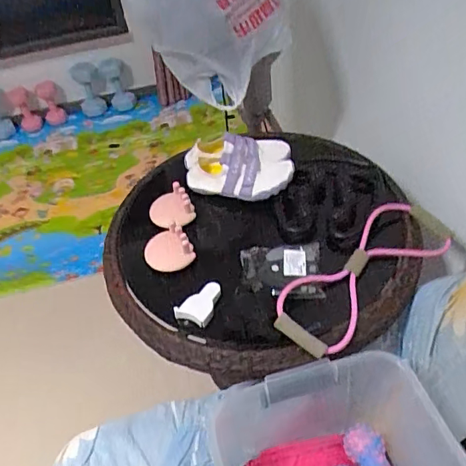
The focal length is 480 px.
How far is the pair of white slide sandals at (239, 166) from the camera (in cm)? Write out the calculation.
Edges: (184, 159), (293, 174)
Actual span ≈ 24.4 cm
Apparent span = √((293 − 184)² + (174 − 159)²) = 110 px
Depth = focal length × actual span / apparent span = 480 × 24.4 / 110 = 106.5 cm
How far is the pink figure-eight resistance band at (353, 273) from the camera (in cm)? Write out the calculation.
Edges: (291, 340), (426, 211)
Actual span ≈ 33.8 cm
Apparent span = √((426 − 291)² + (340 − 211)²) = 187 px
Depth = focal length × actual span / apparent span = 480 × 33.8 / 187 = 86.8 cm
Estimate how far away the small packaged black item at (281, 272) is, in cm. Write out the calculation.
Edges: (242, 270), (318, 270)
Actual span ≈ 14.2 cm
Apparent span = 318 − 242 = 76 px
Depth = focal length × actual span / apparent span = 480 × 14.2 / 76 = 89.7 cm
